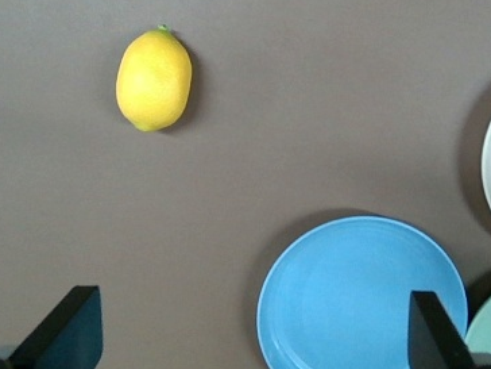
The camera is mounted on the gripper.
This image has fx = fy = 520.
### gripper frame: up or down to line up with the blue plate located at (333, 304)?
down

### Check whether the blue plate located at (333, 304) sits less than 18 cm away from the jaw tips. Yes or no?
no

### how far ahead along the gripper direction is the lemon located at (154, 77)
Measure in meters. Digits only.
0.276

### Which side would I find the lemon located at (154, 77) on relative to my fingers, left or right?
left

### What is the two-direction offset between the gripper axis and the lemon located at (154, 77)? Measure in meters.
left by 0.102; up by 0.072

